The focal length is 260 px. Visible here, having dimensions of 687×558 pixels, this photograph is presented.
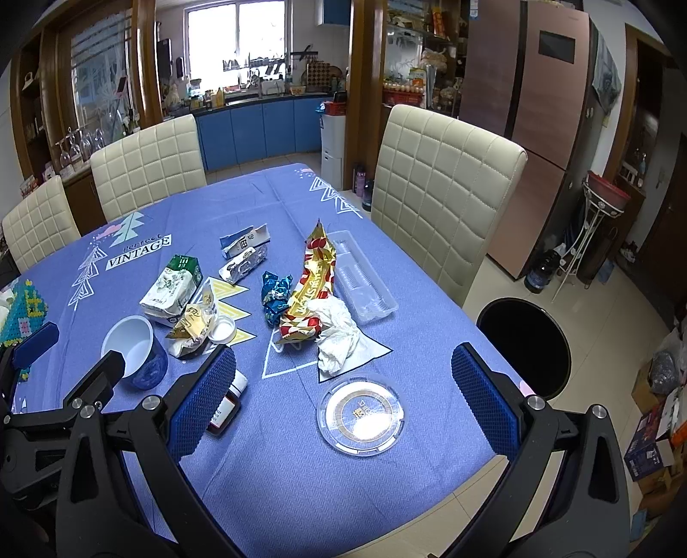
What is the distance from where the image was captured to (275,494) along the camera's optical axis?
173 millimetres

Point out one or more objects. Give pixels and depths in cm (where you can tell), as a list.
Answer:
- black bin (524, 344): 46.0 cm
- red-gold wrapper (309, 292): 34.8 cm
- clear plastic tray (365, 279)
- tissue (339, 335): 27.7 cm
- clear round lid (360, 416)

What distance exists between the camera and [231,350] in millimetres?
105

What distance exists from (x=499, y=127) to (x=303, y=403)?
1.671 meters

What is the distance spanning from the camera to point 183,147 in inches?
25.25

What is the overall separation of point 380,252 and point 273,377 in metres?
0.255

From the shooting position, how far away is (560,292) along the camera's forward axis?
1.409m

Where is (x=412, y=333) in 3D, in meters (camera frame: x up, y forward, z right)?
(-0.070, 0.313, 0.086)

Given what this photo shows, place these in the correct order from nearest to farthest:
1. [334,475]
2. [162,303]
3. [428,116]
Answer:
[334,475] → [162,303] → [428,116]

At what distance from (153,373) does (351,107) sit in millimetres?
2096

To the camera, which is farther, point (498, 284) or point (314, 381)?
point (498, 284)

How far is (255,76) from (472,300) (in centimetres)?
340.7

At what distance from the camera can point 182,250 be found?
0.422m

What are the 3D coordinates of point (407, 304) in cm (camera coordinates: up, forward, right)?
(-3.8, 34.6, 8.6)

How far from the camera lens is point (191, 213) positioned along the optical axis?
51.8cm

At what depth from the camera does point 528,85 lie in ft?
2.824

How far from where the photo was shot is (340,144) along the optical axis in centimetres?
200.8

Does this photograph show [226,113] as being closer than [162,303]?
No
